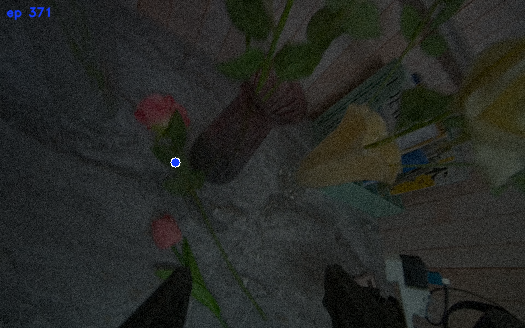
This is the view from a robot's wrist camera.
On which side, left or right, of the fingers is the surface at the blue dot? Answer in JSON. {"value": "left"}
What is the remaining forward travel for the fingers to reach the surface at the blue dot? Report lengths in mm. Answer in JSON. {"value_mm": 200}
